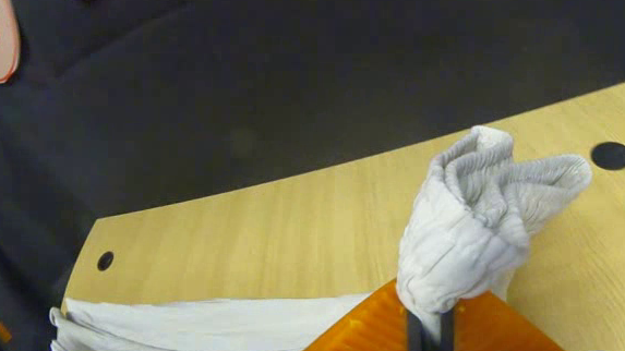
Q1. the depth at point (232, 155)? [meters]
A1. 0.495

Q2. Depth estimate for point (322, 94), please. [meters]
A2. 0.393

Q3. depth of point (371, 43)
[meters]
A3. 0.328

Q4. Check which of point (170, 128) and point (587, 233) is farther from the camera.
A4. point (170, 128)

